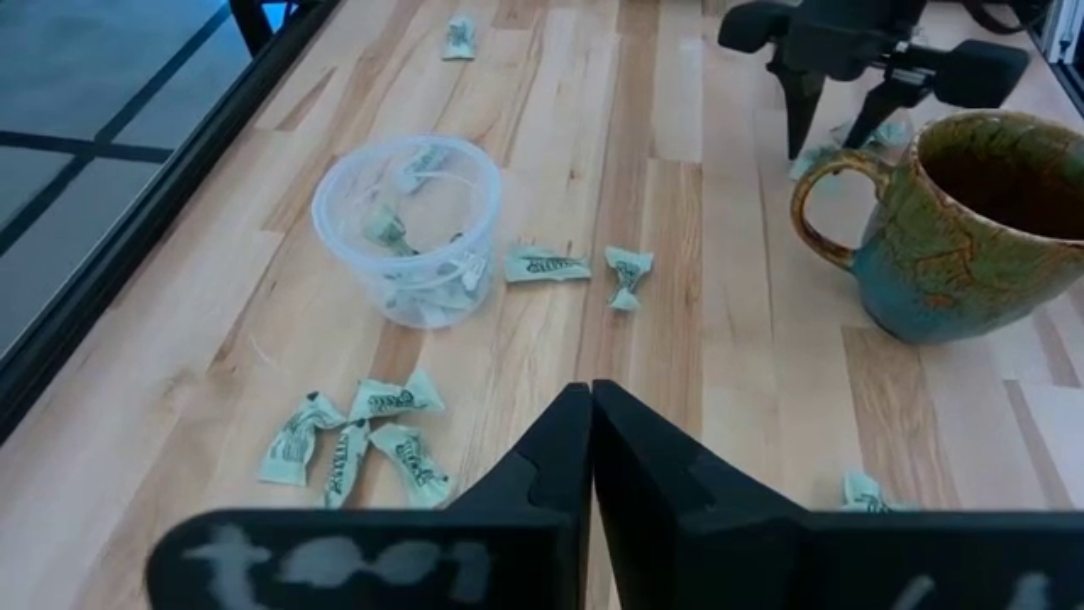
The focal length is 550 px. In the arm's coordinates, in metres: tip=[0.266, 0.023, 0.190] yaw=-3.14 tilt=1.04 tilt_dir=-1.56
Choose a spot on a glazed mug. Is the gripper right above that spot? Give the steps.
Glazed mug: pixel (969, 255)
Spot straight below the gripper: below the picture
Offset right in the picture ~ 0.192 m
Offset up in the picture ~ 0.133 m
Picture right, in the arm's axes = (cos(yaw), sin(yaw)) = (cos(-3.14), sin(-3.14)) = (-1.000, -0.002)
Picture up, in the arm's axes = (-sin(yaw), cos(yaw)) = (0.002, -1.000)
Move = offset right * picture right + offset up * picture up = 0.192 * (-1.000, -0.002) + 0.133 * (0.002, -1.000) = (-0.192, -0.133) m
New position = tip + move = (0.266, 0.023) + (-0.192, -0.133) = (0.074, -0.110) m
Distance to move = sqrt((-0.192)**2 + (-0.133)**2) = 0.234 m
Lined up (within 0.02 m)? 0.234 >= 0.02, so no
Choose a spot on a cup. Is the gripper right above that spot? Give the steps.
Cup: pixel (409, 194)
Spot straight below the gripper: below the picture
Offset right in the picture ~ -0.103 m
Offset up in the picture ~ 0.232 m
Picture right, in the arm's axes = (cos(yaw), sin(yaw)) = (cos(-3.14), sin(-3.14)) = (-1.000, -0.002)
Picture up, in the arm's axes = (-sin(yaw), cos(yaw)) = (0.002, -1.000)
Move = offset right * picture right + offset up * picture up = -0.103 * (-1.000, -0.002) + 0.232 * (0.002, -1.000) = (0.103, -0.232) m
New position = tip + move = (0.266, 0.023) + (0.103, -0.232) = (0.369, -0.209) m
Distance to move = sqrt(0.103**2 + (-0.232)**2) = 0.254 m
Lined up (within 0.02 m)? 0.254 >= 0.02, so no
